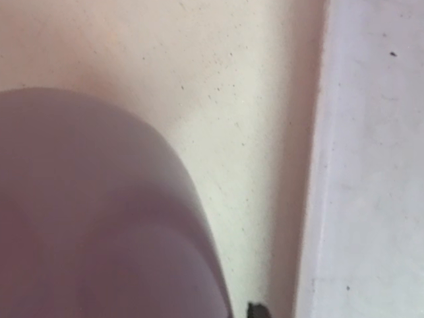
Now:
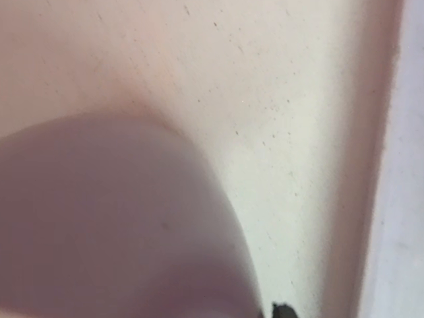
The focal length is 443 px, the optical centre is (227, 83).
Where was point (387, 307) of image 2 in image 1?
[333, 246]
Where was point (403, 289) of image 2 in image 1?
[348, 229]
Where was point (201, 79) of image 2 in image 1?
[144, 36]
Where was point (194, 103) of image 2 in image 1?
[139, 61]
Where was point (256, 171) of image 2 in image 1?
[203, 123]
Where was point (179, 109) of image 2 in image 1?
[125, 67]
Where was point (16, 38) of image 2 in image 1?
out of view
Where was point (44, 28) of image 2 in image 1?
out of view
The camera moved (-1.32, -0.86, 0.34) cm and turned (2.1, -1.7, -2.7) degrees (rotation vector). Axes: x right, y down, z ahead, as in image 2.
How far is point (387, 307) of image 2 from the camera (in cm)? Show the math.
In image 1: (333, 246)
Lens distortion: small, but non-square pixels can throw off triangulation
Depth ≈ 13.7 cm
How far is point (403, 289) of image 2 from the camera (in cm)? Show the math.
In image 1: (348, 229)
Lens distortion: small, but non-square pixels can throw off triangulation
Depth ≈ 13.6 cm
